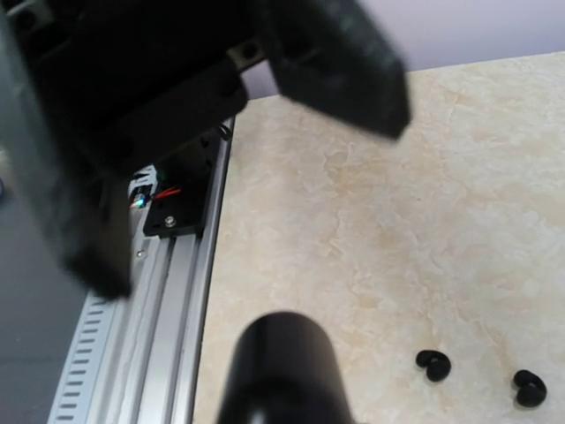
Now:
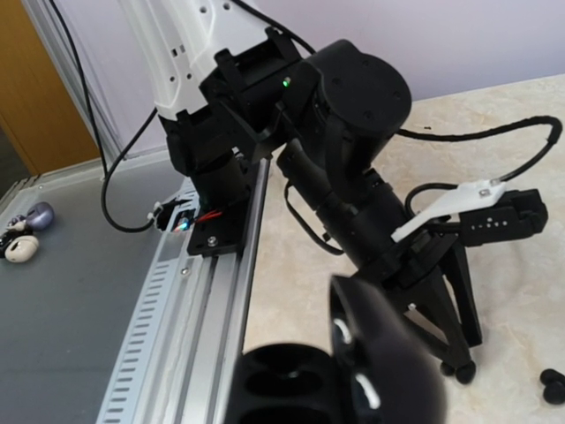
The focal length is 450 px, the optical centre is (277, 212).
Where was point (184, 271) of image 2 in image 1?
[139, 254]
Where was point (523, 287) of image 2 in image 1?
[496, 280]
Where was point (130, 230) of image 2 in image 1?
hidden
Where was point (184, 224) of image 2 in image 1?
[141, 201]
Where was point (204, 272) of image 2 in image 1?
[161, 255]
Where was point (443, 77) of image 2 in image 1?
[416, 51]
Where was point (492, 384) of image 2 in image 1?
[463, 384]
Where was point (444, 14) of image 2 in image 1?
out of view
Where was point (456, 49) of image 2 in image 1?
[431, 23]
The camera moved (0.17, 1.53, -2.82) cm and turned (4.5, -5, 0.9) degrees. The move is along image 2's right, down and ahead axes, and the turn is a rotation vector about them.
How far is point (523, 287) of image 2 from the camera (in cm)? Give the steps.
In image 1: (496, 280)
Lens distortion: too large to triangulate
Estimated depth ≈ 35.4 cm
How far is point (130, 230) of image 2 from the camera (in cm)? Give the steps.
In image 1: hidden, so can't triangulate
Estimated depth ≈ 59.3 cm
